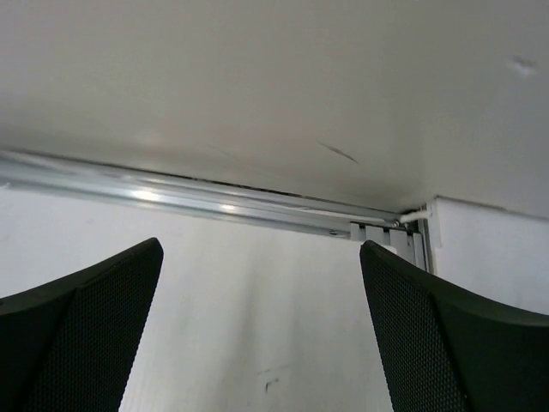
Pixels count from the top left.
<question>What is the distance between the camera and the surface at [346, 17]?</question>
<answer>About 8.4 inches</answer>
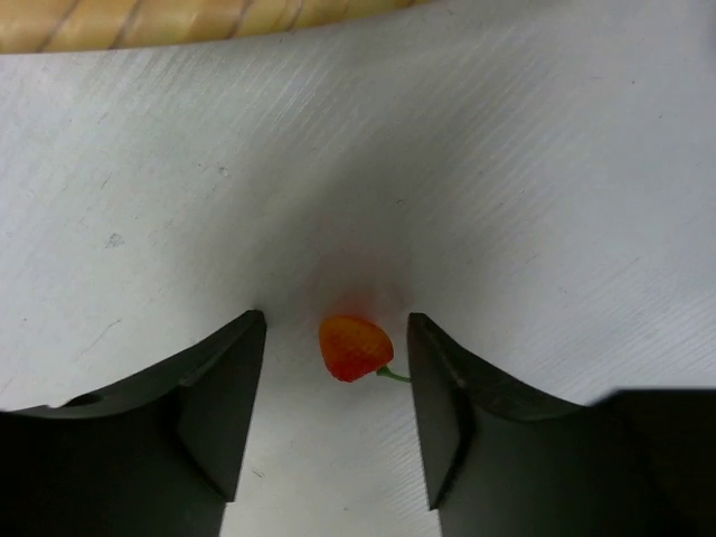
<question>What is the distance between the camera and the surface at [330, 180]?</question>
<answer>About 4.9 inches</answer>
